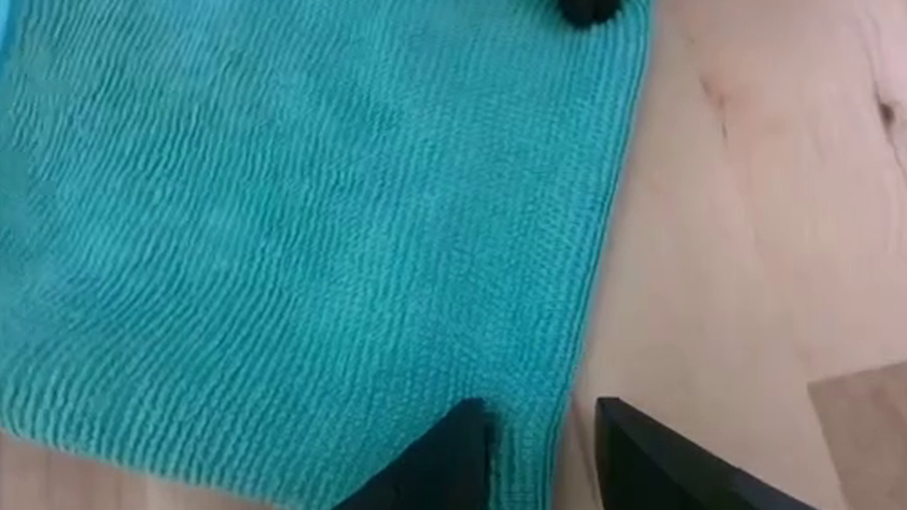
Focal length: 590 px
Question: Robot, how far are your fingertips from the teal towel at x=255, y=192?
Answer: 79 mm

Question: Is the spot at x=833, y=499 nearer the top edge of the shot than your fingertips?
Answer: no

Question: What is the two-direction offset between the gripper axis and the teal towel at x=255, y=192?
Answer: 60 mm to the left, 38 mm up

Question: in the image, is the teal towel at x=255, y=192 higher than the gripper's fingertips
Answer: yes

